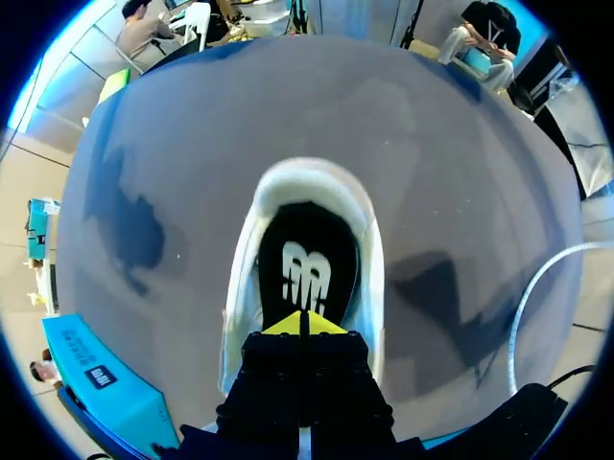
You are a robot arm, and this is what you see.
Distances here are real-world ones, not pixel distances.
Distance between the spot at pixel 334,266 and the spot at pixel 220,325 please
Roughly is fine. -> Approximately 156 mm.
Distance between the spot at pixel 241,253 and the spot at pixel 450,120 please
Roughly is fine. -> Approximately 295 mm.
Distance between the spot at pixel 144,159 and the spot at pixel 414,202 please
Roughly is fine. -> Approximately 373 mm.
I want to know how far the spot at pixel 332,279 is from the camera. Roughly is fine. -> Approximately 115 mm.
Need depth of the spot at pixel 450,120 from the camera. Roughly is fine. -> Approximately 188 mm.
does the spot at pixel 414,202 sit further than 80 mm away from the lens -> Yep.
